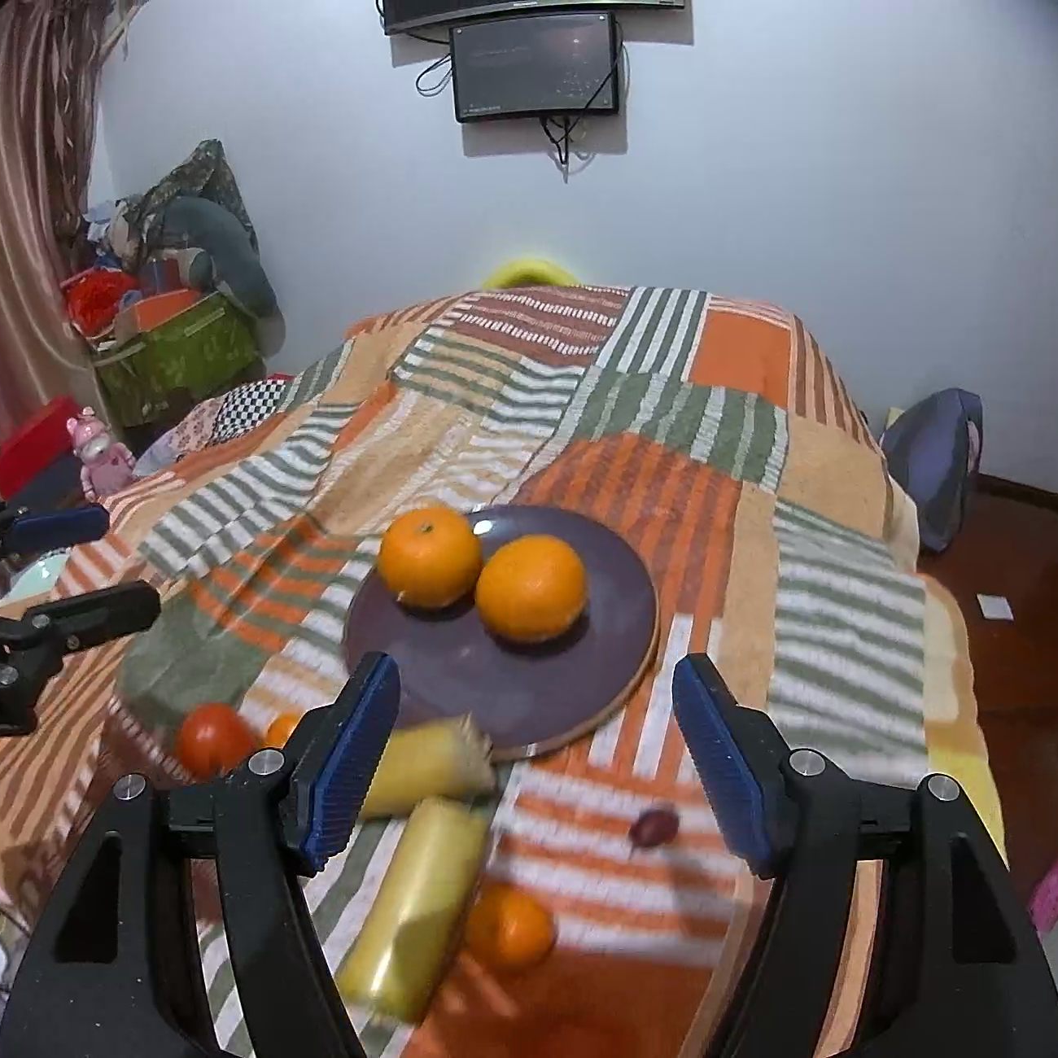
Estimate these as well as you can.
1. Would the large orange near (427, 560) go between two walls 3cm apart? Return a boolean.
False
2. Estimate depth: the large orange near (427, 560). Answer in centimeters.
Approximately 29.7cm
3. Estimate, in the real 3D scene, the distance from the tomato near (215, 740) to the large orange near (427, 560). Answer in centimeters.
Approximately 16.4cm
